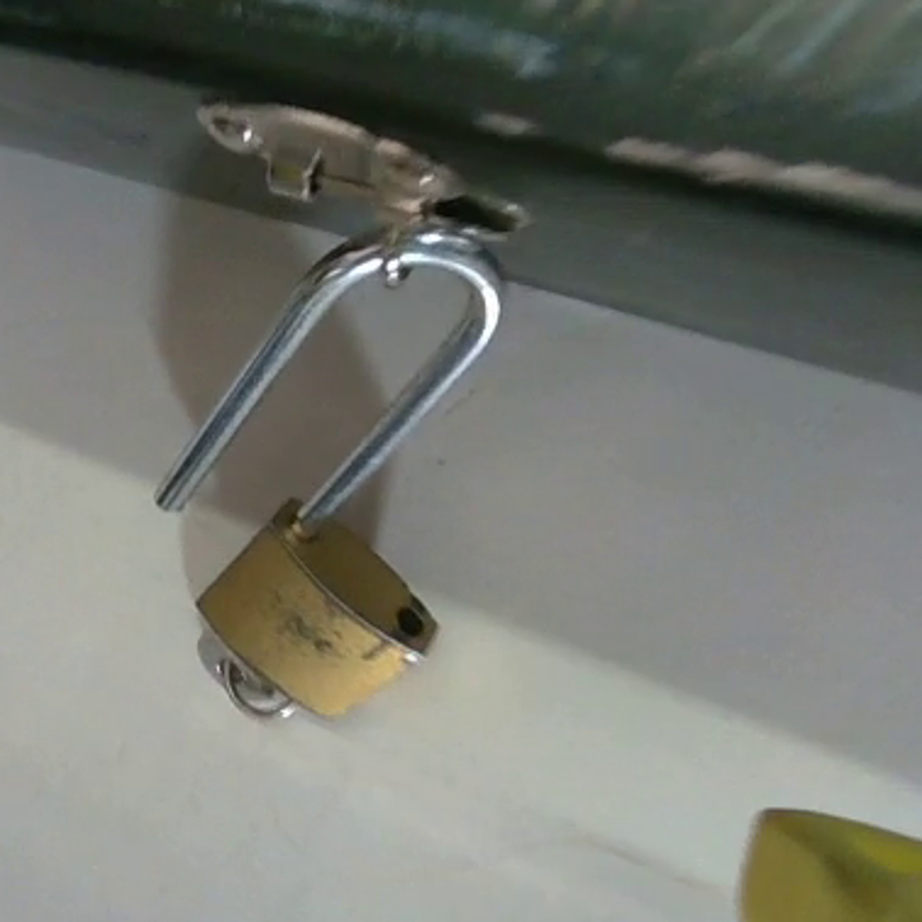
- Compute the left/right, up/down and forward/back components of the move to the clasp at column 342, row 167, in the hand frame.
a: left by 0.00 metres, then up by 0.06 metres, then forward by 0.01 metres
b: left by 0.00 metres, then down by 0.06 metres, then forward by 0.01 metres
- a
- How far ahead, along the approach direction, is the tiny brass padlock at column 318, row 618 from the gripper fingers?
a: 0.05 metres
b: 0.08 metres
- a
